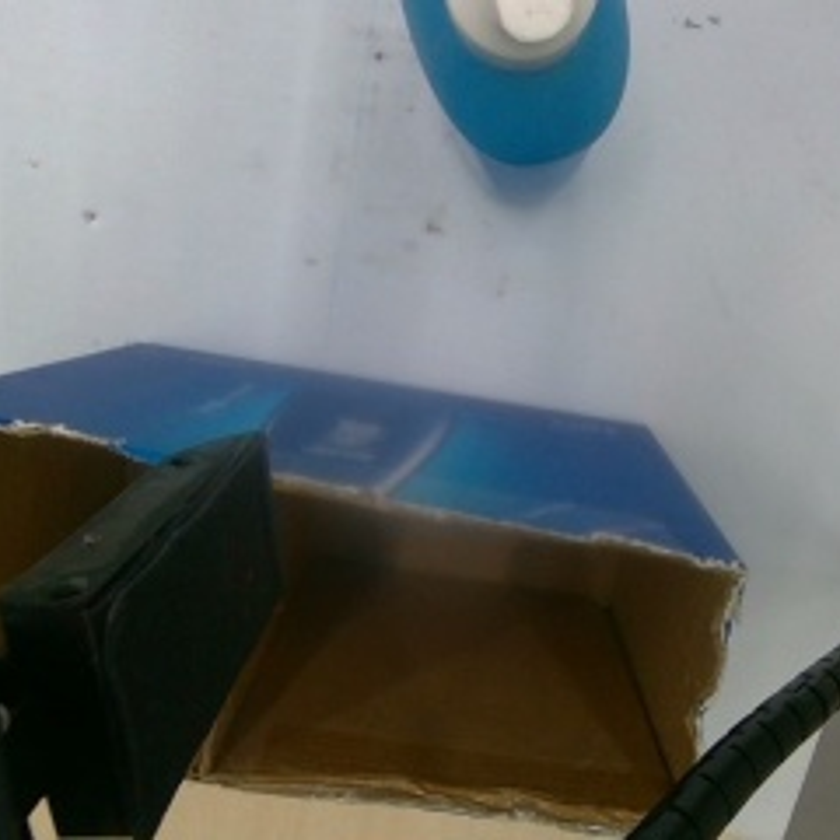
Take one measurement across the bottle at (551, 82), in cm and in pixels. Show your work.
Real span ≈ 4.7 cm
Edge pixels: (432, 82), (624, 82)
Span in the image = 624 - 432 = 192 px
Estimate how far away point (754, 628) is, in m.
0.412
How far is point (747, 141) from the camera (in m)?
0.351
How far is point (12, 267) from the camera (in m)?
0.352
